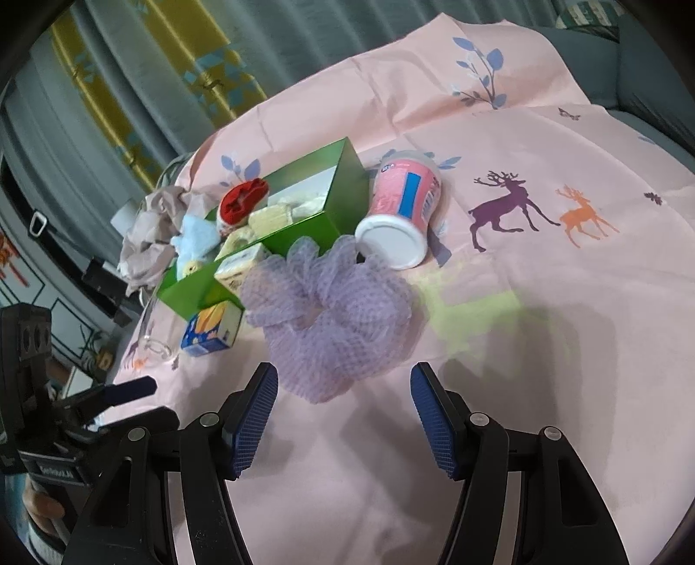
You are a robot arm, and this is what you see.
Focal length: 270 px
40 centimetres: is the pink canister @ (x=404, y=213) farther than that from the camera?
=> nope
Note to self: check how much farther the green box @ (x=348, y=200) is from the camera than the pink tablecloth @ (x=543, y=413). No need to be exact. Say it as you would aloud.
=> fourteen centimetres
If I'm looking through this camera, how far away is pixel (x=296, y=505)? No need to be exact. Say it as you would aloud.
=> twelve centimetres
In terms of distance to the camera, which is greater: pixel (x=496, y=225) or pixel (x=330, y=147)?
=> pixel (x=330, y=147)
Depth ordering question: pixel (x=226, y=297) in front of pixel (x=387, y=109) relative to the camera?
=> yep
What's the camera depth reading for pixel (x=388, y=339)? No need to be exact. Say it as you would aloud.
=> fifteen centimetres
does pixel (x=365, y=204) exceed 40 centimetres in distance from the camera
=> nope
